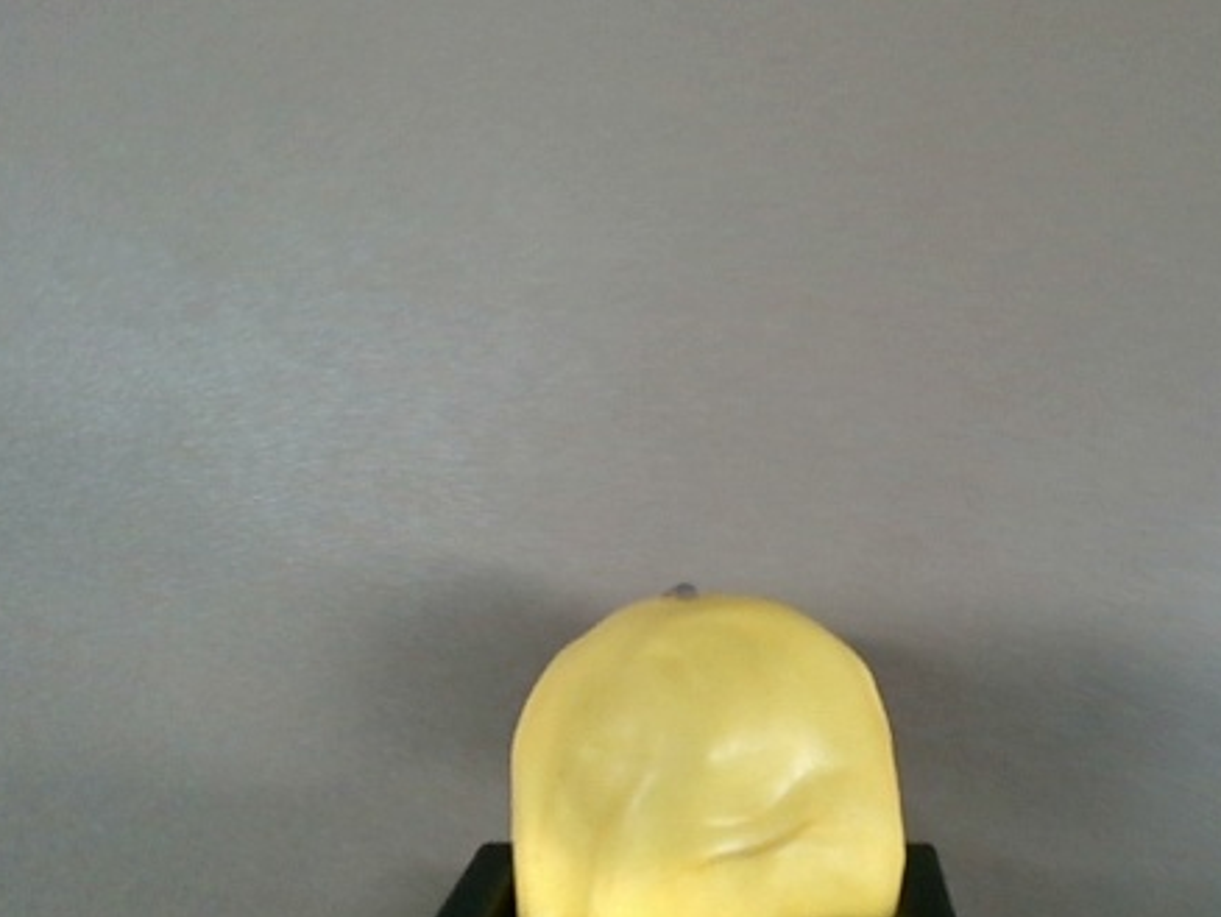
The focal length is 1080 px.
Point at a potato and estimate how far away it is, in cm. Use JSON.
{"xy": [698, 893], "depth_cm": 13.2}
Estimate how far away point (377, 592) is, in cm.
19.3
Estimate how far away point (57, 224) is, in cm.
19.1
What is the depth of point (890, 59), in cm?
20.7
